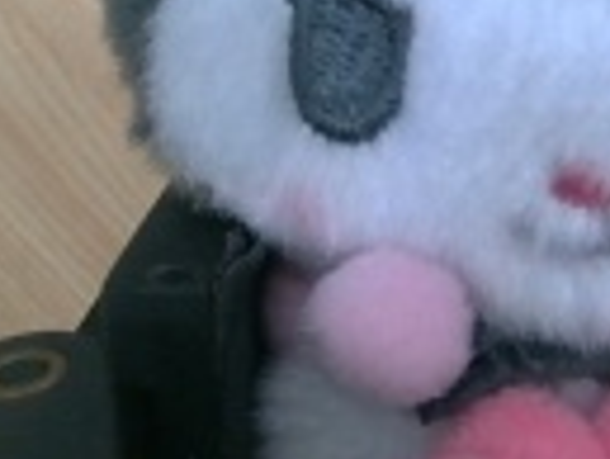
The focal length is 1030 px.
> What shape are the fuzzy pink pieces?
Round, like balls.
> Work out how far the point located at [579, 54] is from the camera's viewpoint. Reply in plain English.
I'd estimate 0.064 metres.
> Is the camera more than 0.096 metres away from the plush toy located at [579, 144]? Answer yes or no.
No
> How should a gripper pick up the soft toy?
Squeeze it gently and avoid pulling on the small attached parts.
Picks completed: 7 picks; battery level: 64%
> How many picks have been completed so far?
7 picks
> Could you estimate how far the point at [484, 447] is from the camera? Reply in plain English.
The camera is 0.072 metres from the point at [484, 447].
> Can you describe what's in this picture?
A close-up shows part of a fluffy white plush toy's face with a dark stitched eye, pink pom-poms below it, and dark material to the left over a light wood-grain surface.
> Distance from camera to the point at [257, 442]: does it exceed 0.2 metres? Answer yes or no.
No
